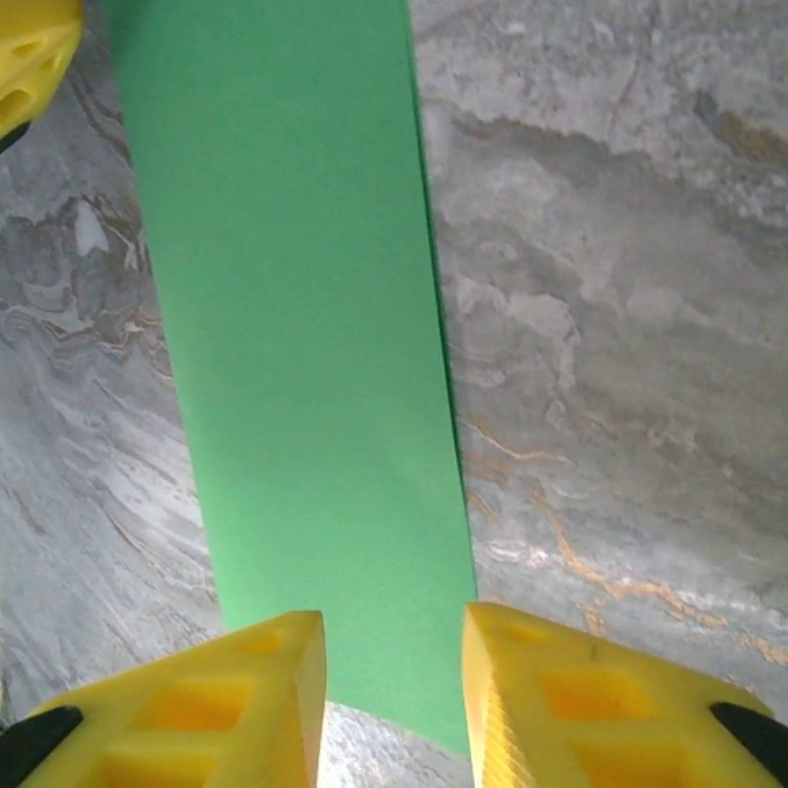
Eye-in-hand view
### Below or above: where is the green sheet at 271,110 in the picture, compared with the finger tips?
Above.

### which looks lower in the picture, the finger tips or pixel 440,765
Pixel 440,765.

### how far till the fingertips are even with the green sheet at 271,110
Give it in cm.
8.9 cm.

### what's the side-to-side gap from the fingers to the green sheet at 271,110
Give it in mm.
27 mm left.

